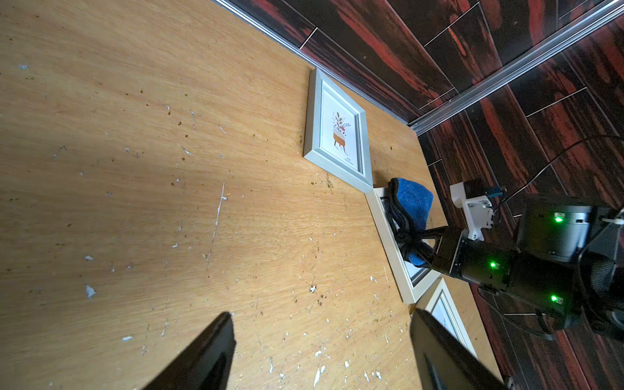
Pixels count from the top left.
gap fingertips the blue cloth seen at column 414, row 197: 38.4 cm
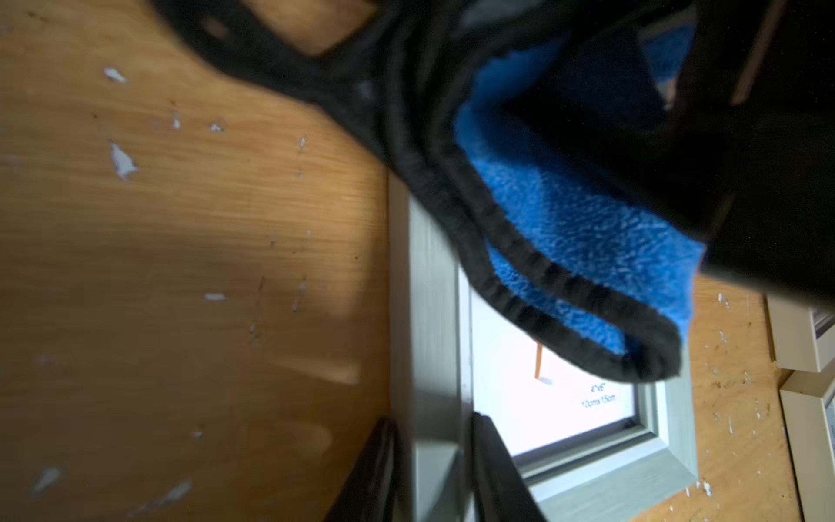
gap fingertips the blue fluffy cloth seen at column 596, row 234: 7.8 cm
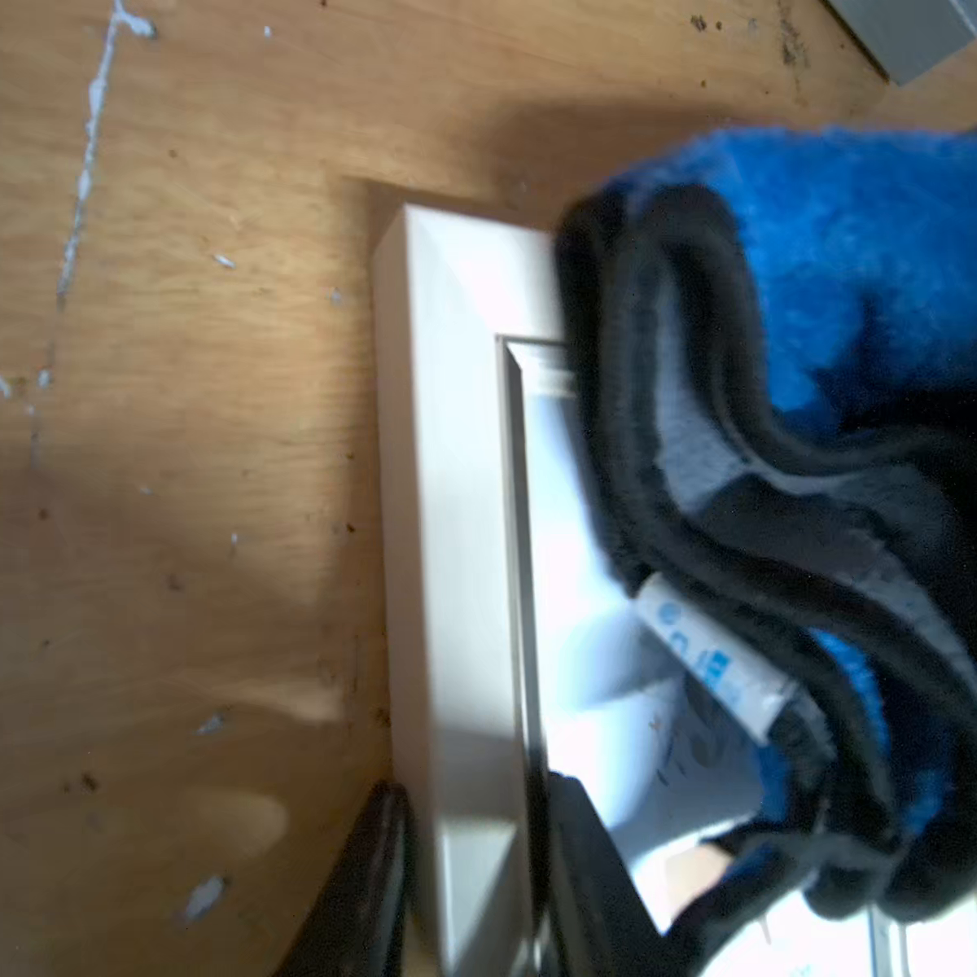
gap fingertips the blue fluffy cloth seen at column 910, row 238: 11.5 cm
